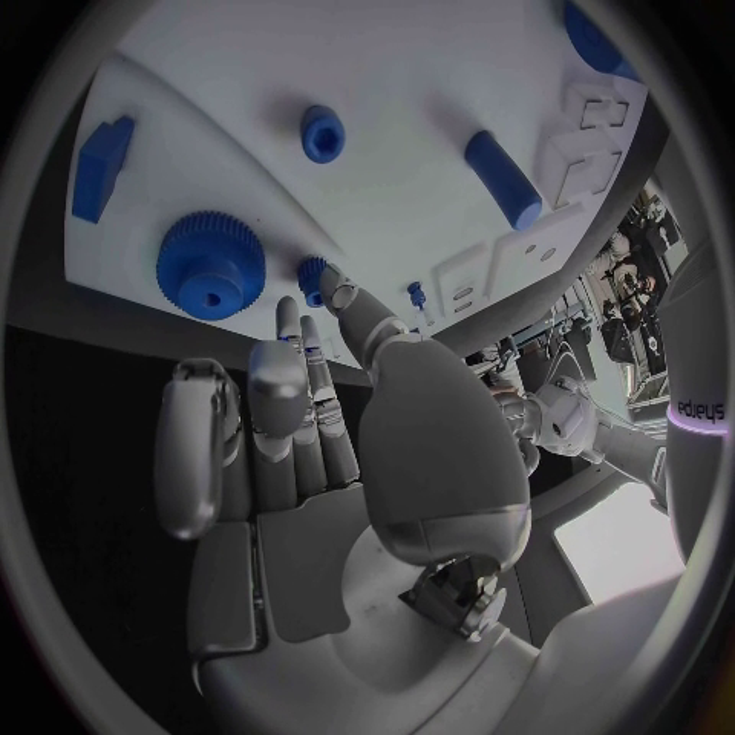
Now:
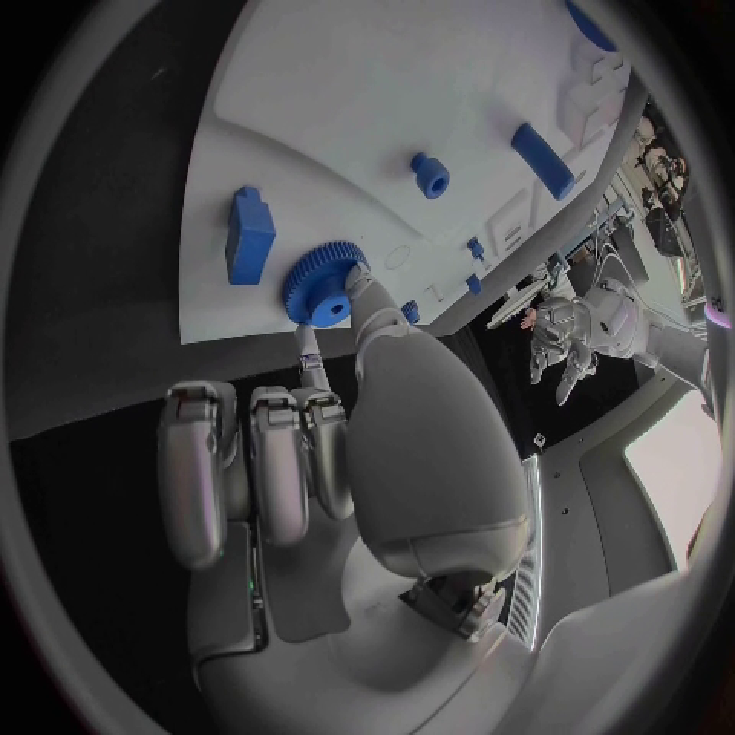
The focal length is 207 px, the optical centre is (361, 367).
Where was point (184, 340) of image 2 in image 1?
[68, 277]
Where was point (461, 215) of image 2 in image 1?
[394, 237]
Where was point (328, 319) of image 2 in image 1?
[201, 308]
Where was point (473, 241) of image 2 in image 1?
[416, 286]
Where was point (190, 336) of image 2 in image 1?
[73, 275]
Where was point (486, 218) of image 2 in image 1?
[432, 262]
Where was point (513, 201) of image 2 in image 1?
[468, 252]
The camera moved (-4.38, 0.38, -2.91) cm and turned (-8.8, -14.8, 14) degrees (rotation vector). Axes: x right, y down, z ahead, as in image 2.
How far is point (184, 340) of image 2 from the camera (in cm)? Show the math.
Same point in image 1: (68, 277)
Lens distortion: too large to triangulate
Depth by eye ≈ 10.7 cm
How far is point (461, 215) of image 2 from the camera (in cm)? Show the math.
Same point in image 1: (394, 237)
Lens distortion: too large to triangulate
Depth by eye ≈ 12.6 cm
